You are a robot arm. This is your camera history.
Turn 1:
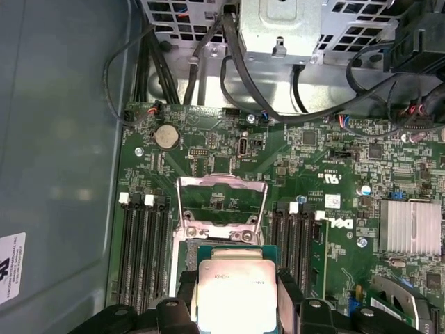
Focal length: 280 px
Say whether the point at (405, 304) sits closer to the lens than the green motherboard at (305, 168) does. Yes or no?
yes
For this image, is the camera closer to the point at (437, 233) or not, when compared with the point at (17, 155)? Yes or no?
no
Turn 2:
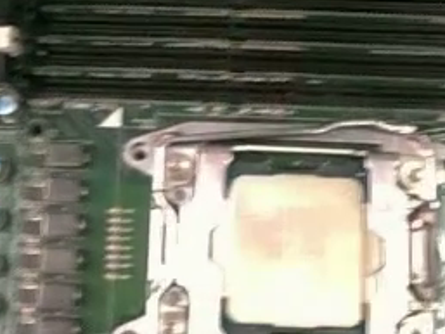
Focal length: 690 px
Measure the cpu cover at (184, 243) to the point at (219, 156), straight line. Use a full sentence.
The real-world distance between the cpu cover at (184, 243) and the point at (219, 156) is approximately 3 cm.
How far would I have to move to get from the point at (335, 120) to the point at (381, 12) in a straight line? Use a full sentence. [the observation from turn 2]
The Euclidean distance from the point at (335, 120) to the point at (381, 12) measures 4 cm.
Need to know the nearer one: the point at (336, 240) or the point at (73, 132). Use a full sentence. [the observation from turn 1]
Out of the point at (336, 240) and the point at (73, 132), closest to the camera is the point at (73, 132).
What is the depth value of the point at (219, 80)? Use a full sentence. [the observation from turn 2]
From the look of it, the point at (219, 80) is 21 cm from the camera.
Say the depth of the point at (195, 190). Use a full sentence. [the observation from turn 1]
The depth of the point at (195, 190) is 24 cm.
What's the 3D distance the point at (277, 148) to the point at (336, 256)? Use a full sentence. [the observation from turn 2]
The 3D distance between the point at (277, 148) and the point at (336, 256) comes to 4 cm.
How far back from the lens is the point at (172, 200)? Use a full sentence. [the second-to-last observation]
The point at (172, 200) lies at roughly 24 cm from the camera.
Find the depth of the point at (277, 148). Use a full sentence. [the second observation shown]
The estimated depth of the point at (277, 148) from the camera is 20 cm.
